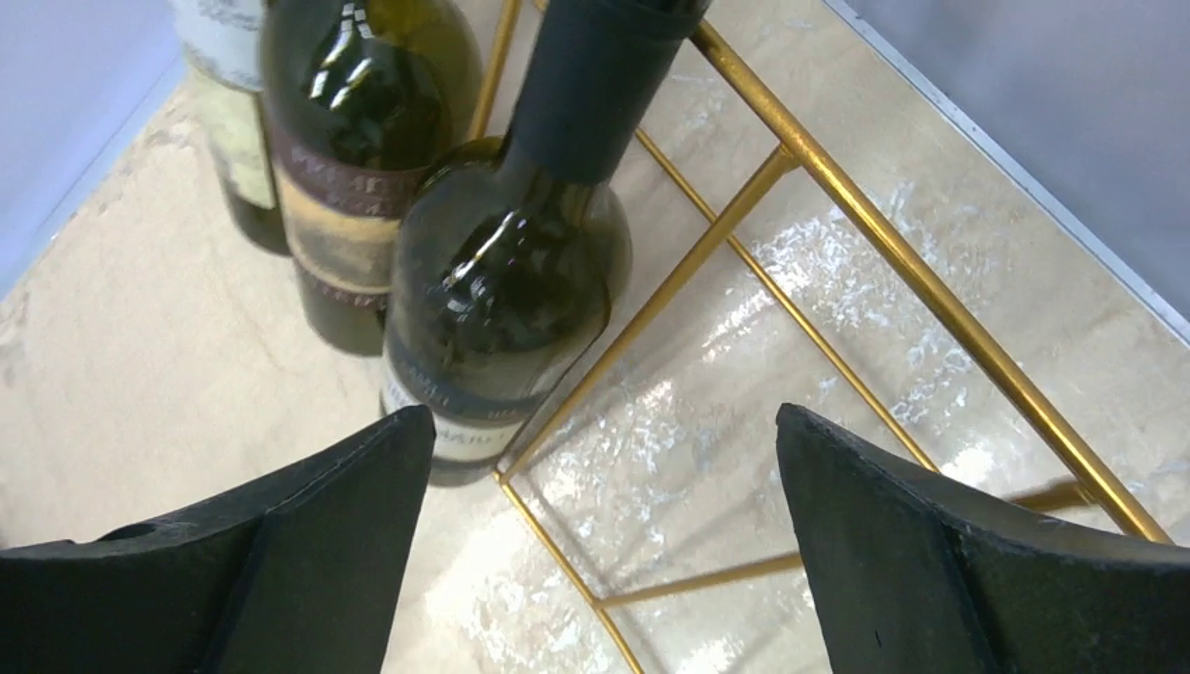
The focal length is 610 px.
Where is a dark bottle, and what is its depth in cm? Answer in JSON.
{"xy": [514, 245], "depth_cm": 16.0}
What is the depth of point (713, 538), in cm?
33.0
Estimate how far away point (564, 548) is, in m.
0.352
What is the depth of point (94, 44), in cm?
41.4
